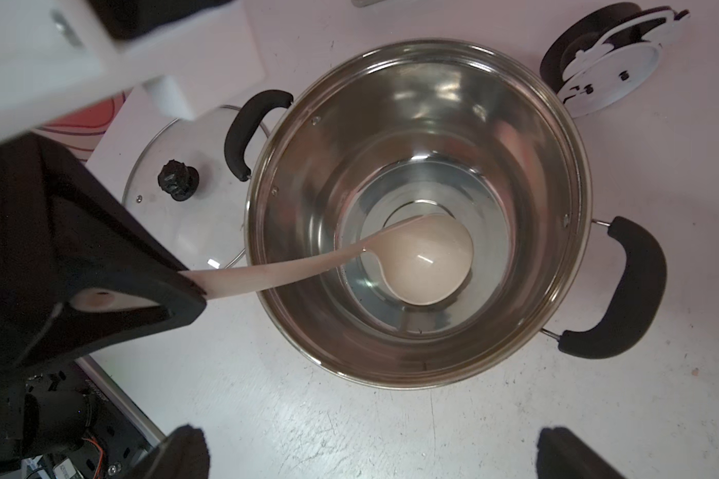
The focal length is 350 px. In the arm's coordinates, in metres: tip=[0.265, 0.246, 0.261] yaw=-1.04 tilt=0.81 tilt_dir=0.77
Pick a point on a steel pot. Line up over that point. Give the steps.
Steel pot: at (430, 127)
Going straight down, the gripper lands at: (443, 394)
Error right in the image ≈ 0.004 m
Error up in the image ≈ 0.239 m
Image right, in the arm's axes = (cos(yaw), sin(yaw)) = (cos(-1.04), sin(-1.04)) = (0.506, -0.862)
Image up, in the arm's axes = (-sin(yaw), cos(yaw)) = (0.862, 0.506)
Move = error right · image right + error up · image up = 0.004 · (0.506, -0.862) + 0.239 · (0.862, 0.506) = (0.208, 0.117) m
Goal = tip + move = (0.265, 0.246) + (0.208, 0.117) = (0.473, 0.363) m
Length of the move = √(0.208² + 0.117²) = 0.239 m
Lined up before moving (within 0.02 m)? 0.239 ≥ 0.02, so no
